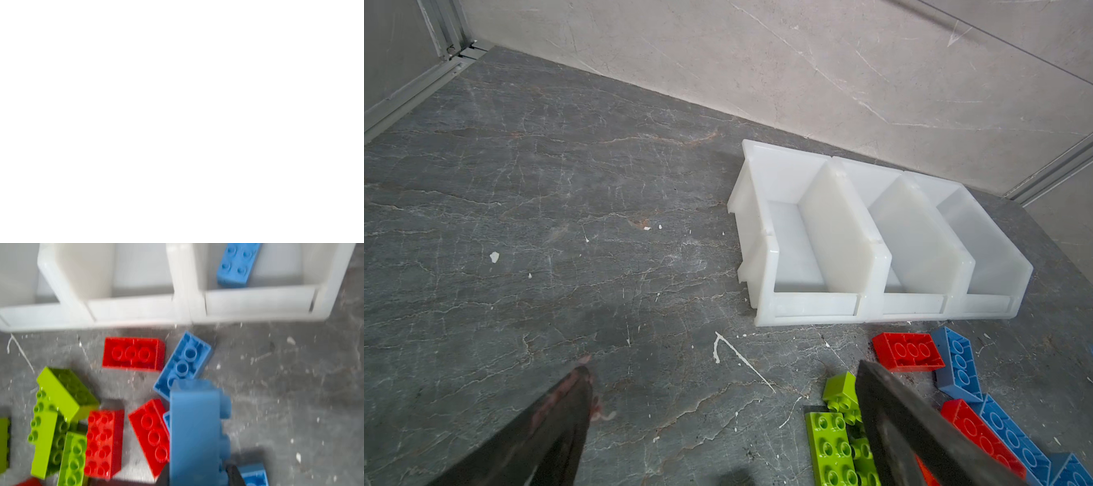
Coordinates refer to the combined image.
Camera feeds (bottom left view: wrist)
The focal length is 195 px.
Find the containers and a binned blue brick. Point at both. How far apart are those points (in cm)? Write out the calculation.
Containers: at (130, 307), depth ≈ 19.1 cm
Binned blue brick: at (243, 250), depth ≈ 19.1 cm
Difference across the image ≈ 12.3 cm
Depth difference = 19.1 - 19.1 = 0.0 cm
Total distance = √(difference across the image² + depth difference²) = √(12.3² + 0.0²) = 12.3 cm
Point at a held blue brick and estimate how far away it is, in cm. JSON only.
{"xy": [195, 427], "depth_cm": 7.3}
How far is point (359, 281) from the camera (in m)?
0.190
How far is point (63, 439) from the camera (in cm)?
22.4
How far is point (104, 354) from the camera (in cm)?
21.3
